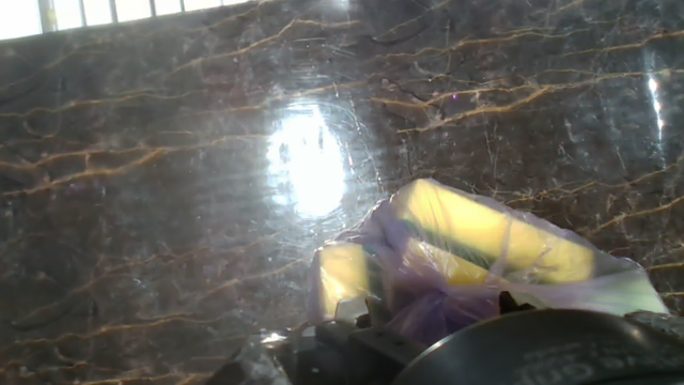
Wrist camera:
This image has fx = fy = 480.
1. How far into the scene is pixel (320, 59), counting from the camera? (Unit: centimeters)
32.2cm
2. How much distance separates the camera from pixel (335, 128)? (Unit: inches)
12.6in
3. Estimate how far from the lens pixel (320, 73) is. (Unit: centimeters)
32.2cm
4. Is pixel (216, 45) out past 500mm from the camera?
no
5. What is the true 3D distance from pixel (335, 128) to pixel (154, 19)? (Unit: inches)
5.5in
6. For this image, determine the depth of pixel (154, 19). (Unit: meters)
0.322m
